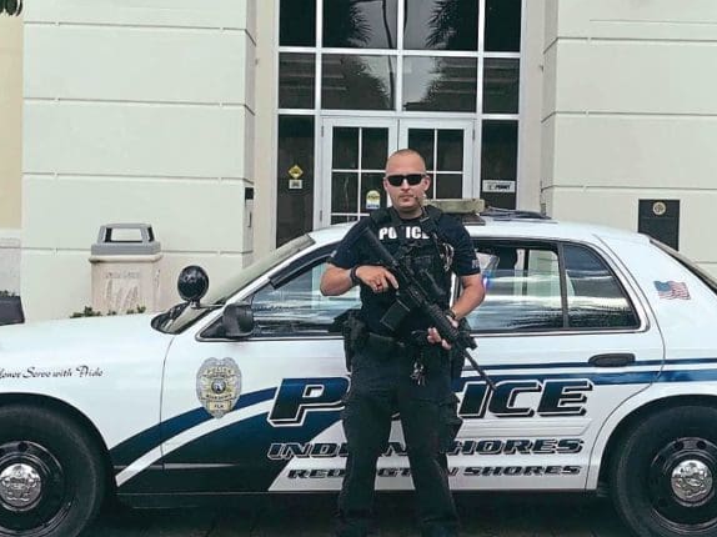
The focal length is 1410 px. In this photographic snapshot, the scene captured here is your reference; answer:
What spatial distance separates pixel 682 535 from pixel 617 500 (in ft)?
1.16

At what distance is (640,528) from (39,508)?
2.81 metres

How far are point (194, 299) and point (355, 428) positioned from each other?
125 centimetres

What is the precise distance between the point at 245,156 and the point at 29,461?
761 centimetres

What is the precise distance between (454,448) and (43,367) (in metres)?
1.93

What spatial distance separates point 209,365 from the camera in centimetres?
651

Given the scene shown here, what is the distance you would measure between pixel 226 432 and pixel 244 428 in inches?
3.2

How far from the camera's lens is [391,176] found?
613cm

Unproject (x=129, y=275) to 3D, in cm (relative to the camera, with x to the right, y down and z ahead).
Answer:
(-208, 6, 1292)

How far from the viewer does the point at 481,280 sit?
6.25 metres

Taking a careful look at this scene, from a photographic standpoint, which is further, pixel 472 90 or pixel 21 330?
pixel 472 90

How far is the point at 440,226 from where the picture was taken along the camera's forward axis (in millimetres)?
6175

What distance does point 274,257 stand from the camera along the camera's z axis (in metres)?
6.91

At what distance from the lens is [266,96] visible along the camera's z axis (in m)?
14.9

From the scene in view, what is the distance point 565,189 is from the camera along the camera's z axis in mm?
13787

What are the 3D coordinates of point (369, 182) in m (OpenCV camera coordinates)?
(0.11, -0.91, 15.02)

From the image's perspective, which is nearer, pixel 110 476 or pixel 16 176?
pixel 110 476

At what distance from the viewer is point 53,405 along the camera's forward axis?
6.57 meters

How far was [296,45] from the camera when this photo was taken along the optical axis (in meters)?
15.0

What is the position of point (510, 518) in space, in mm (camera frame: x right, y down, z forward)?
(807, 1332, 7446)

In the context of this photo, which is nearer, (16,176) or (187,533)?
(187,533)
